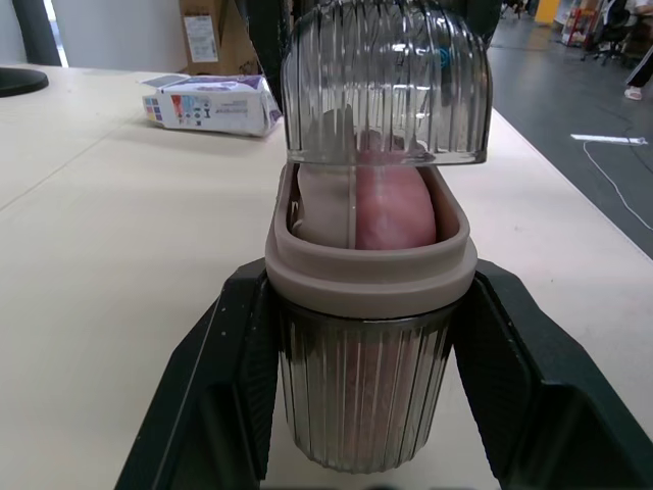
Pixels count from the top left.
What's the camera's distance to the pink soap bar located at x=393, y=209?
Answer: approximately 7.4 cm
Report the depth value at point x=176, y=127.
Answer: approximately 35.3 cm
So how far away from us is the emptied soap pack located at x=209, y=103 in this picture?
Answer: approximately 33.6 cm
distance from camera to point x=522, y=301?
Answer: approximately 7.1 cm
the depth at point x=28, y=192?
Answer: approximately 25.8 cm
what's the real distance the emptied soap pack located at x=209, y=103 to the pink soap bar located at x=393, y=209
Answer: approximately 30.5 cm
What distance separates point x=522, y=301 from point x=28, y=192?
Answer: approximately 29.8 cm
